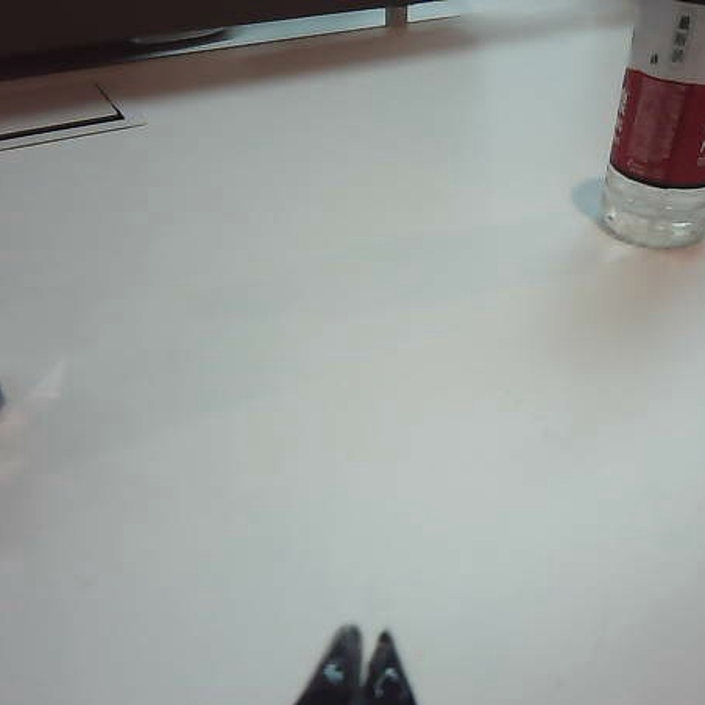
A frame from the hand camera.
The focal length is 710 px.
shift to point the fingers at the bottle at [697, 47] (mm; use signs: + is right and down) ... 136, -51
jaw tips to the bottle at [697, 47] forward along the gripper's axis (mm) ... 323
